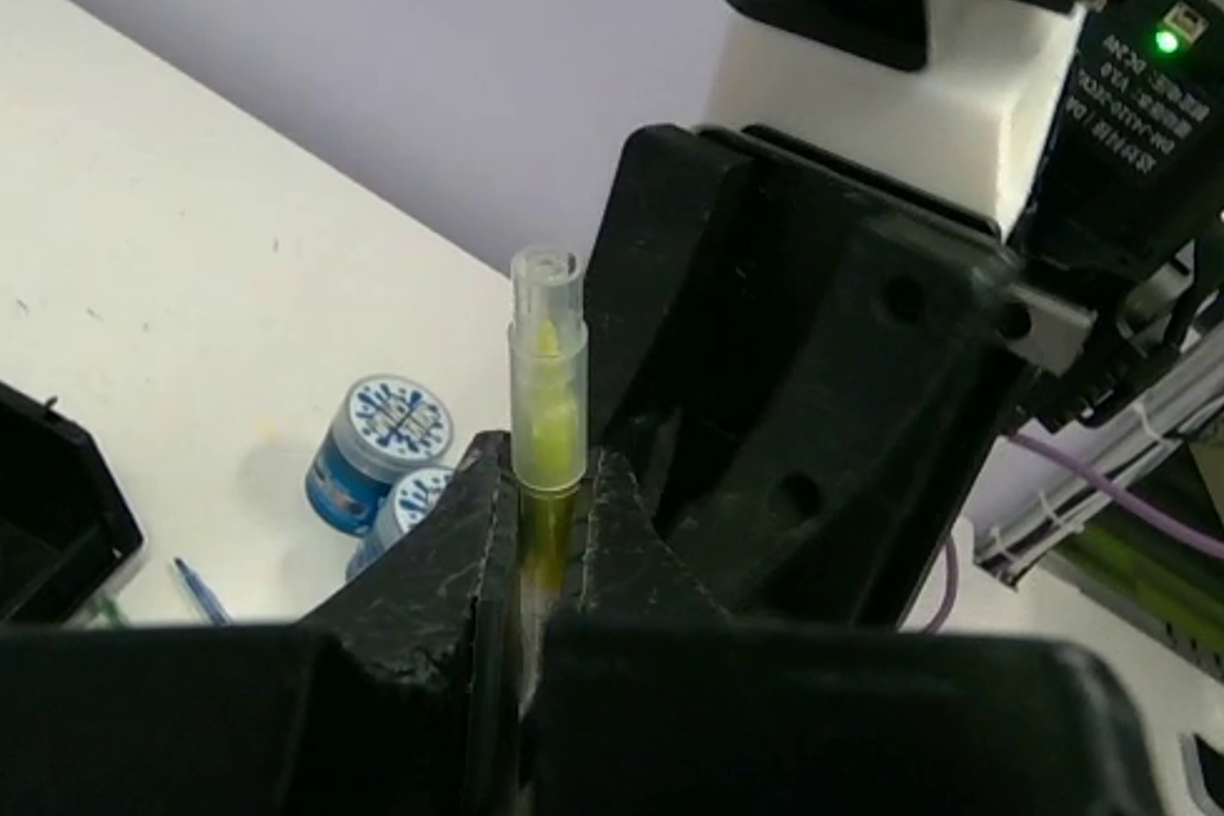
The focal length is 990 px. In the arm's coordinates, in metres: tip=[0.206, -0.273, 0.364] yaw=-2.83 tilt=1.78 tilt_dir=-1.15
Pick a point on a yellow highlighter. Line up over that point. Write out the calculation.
Yellow highlighter: at (546, 391)
Spot straight below the gripper: below the picture
Gap right in the picture ≈ -0.014 m
Gap up in the picture ≈ -0.021 m (measured in the arm's xy plane; from this camera angle, the point appears above the landing spot)
Picture right, in the arm's axes = (cos(yaw), sin(yaw)) = (cos(-2.83), sin(-2.83)) = (-0.952, -0.307)
Picture up, in the arm's axes = (-sin(yaw), cos(yaw)) = (0.307, -0.952)
Move = gap right × picture right + gap up × picture up = -0.014 × (-0.952, -0.307) + (-0.021) × (0.307, -0.952) = (0.007, 0.024) m
Goal = tip + move = (0.206, -0.273) + (0.007, 0.024) = (0.213, -0.249) m
Distance to move = √(0.007² + 0.024²) = 0.025 m
Already lined up (within 0.02 m)? 0.025 ≥ 0.02, so no
